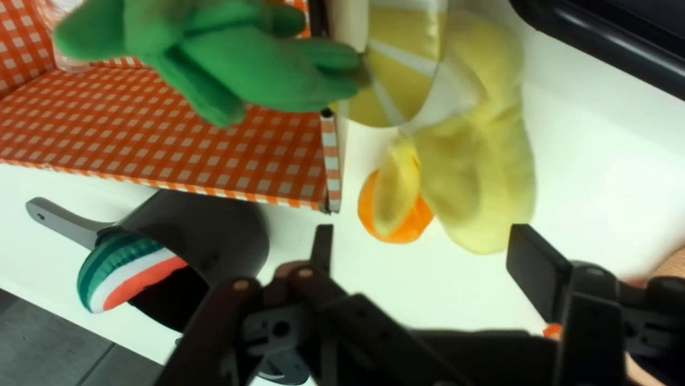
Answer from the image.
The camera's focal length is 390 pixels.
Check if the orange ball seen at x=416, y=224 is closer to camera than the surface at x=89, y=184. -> Yes.
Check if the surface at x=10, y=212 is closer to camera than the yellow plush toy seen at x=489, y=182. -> No.
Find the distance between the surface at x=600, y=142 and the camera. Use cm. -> Roughly 20.7 cm.
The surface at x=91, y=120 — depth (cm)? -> Roughly 21.7 cm.
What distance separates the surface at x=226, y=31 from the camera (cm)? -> Roughly 9.3 cm.
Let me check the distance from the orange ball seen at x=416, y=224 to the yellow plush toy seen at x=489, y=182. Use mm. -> Roughly 55 mm.
